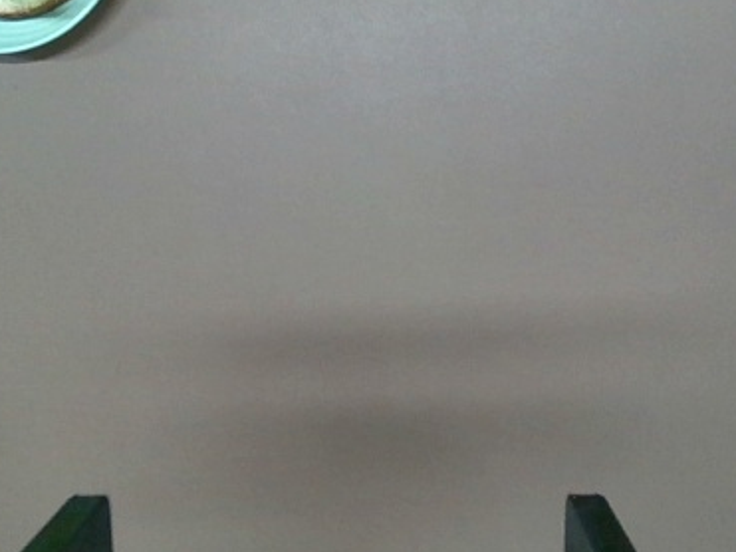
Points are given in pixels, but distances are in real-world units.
The spot at (197,445) lies at a distance from the spot at (246,463) of about 4.1 centimeters.
In the real scene, the spot at (54,249) and the spot at (302,149) are separated by 20.5 centimeters, point to point.
The z-distance from the camera to the spot at (564,181) is 55.1 centimeters.
In camera coordinates, the spot at (264,481) has a depth of 61.0 centimeters.
Taking depth into account, the spot at (264,481) and the spot at (564,181) are 32.3 centimeters apart.
Measured from the camera, the spot at (302,149) is 56.1 centimeters away.
